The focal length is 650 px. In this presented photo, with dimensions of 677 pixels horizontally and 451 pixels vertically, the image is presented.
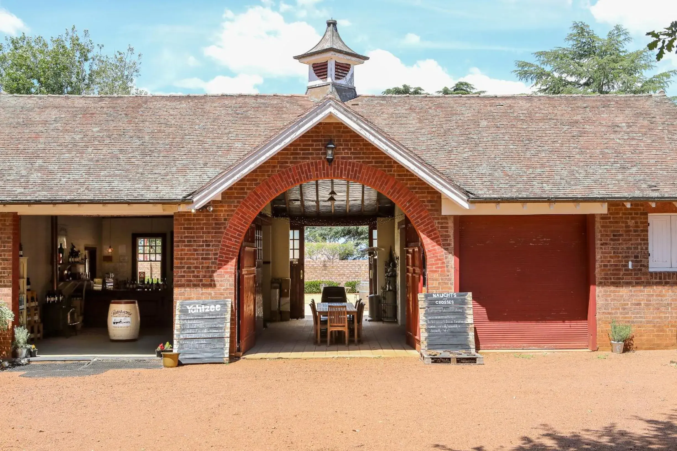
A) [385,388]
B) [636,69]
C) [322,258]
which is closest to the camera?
[385,388]

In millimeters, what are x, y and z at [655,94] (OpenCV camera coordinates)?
(7490, -3086, 15258)

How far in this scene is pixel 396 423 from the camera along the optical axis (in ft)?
23.5

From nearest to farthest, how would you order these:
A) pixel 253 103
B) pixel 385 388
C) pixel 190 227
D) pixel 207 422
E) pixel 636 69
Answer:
pixel 207 422 → pixel 385 388 → pixel 190 227 → pixel 253 103 → pixel 636 69

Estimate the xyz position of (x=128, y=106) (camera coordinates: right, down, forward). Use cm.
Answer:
(-480, -271, 1475)

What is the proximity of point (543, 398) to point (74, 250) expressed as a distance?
506 inches

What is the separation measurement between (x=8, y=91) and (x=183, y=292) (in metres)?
25.9

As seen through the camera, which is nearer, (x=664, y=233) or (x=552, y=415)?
(x=552, y=415)

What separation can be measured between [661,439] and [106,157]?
405 inches

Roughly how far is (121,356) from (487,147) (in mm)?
8049

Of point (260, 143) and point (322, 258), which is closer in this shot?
point (260, 143)

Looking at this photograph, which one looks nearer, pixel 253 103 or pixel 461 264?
pixel 461 264

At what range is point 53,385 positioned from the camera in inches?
370

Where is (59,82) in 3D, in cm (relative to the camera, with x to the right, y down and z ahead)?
(-1491, -761, 3450)

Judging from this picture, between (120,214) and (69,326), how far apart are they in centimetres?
471

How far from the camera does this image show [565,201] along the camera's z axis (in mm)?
10953

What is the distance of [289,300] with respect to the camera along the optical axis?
729 inches

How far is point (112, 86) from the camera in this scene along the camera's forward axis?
36.5 m

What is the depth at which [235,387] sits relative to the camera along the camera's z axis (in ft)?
30.2

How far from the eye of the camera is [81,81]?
35719mm

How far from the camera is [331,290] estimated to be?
58.1 ft

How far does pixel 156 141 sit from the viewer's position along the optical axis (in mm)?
13016

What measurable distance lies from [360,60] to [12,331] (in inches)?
372
